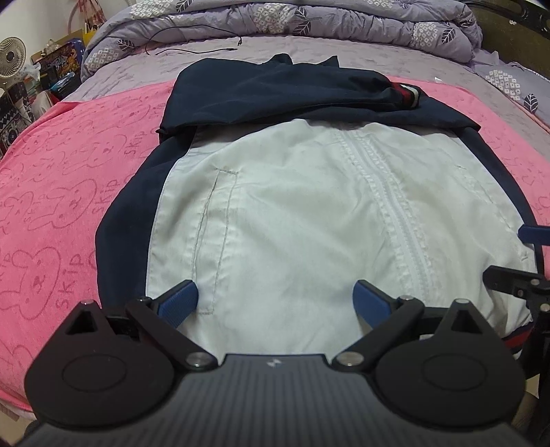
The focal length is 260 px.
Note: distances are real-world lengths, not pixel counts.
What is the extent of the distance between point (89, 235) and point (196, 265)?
0.13 metres

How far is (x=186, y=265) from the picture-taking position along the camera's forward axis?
0.16 metres

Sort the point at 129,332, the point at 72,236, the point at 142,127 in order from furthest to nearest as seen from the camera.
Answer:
the point at 142,127 → the point at 72,236 → the point at 129,332

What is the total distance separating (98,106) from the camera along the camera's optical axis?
0.43 m

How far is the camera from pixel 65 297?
15.2 centimetres

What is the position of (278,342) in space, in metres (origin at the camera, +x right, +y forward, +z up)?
(0.001, 0.121, -0.061)

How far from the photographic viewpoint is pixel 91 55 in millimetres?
683

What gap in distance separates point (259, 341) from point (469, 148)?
35.5 centimetres

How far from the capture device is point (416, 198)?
0.625 ft

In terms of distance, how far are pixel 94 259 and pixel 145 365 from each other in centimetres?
17.4

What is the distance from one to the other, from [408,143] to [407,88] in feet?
0.60

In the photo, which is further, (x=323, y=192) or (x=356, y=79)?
(x=356, y=79)

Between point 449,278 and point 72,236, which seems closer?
point 449,278

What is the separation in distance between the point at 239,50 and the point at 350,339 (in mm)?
794

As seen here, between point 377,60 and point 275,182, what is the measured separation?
683 millimetres

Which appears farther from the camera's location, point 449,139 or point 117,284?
point 449,139

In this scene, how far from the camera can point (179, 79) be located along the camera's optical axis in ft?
1.08

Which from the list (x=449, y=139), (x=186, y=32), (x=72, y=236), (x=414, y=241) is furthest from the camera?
(x=186, y=32)

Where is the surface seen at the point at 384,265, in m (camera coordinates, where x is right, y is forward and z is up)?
(0.068, 0.150, -0.027)

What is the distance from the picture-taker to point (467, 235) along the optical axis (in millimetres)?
160

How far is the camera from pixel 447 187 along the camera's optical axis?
19.9cm

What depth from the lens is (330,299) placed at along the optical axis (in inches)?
5.40

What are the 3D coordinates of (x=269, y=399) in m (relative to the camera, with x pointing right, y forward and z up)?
(-0.002, 0.046, -0.038)
